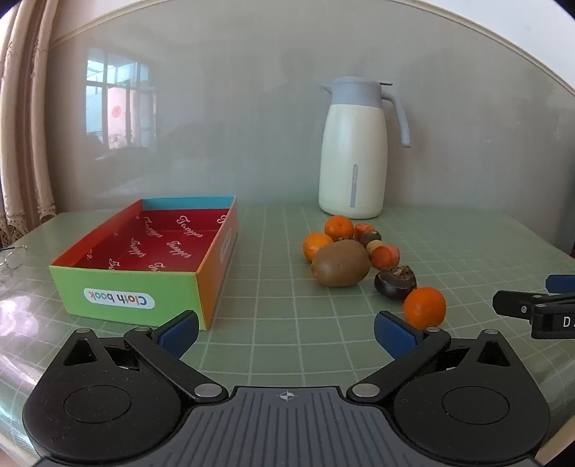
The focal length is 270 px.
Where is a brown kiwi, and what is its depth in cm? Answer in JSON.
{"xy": [342, 263], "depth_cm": 26.1}
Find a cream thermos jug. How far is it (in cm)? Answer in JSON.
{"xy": [354, 146], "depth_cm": 42.8}
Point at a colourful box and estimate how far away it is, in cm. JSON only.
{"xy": [156, 261], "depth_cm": 31.7}
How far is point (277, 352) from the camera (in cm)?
19.5
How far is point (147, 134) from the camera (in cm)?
52.0
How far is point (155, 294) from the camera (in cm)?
19.2
